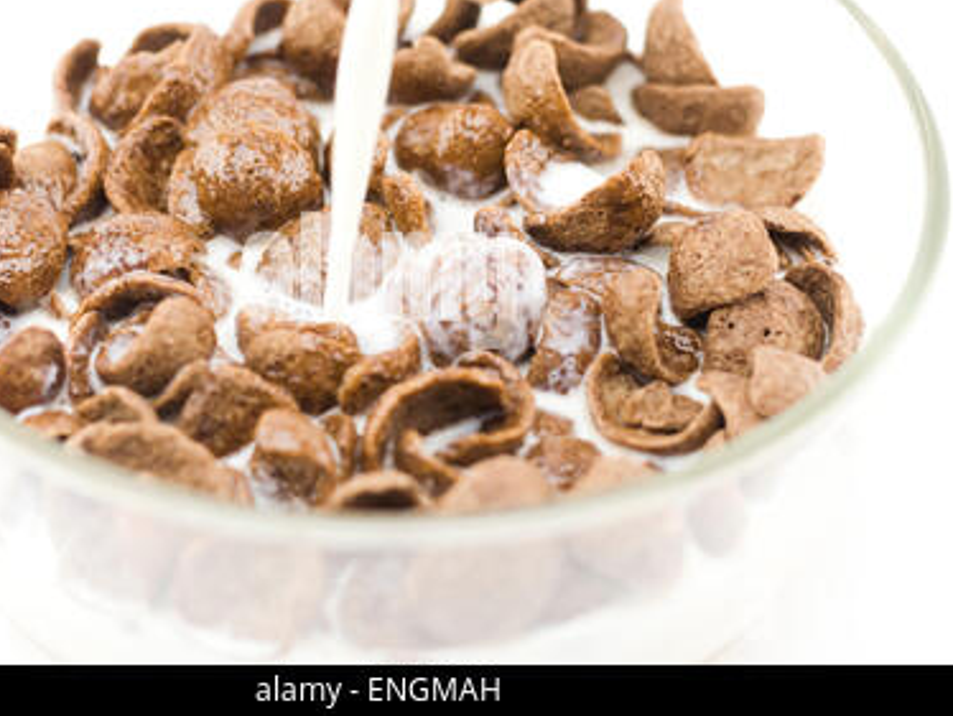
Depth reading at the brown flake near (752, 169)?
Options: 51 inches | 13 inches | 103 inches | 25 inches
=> 13 inches
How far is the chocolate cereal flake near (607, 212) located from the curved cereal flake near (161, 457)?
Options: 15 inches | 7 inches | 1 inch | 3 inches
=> 3 inches
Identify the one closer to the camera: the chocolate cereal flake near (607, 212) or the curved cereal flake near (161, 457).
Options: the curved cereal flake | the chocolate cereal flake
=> the curved cereal flake
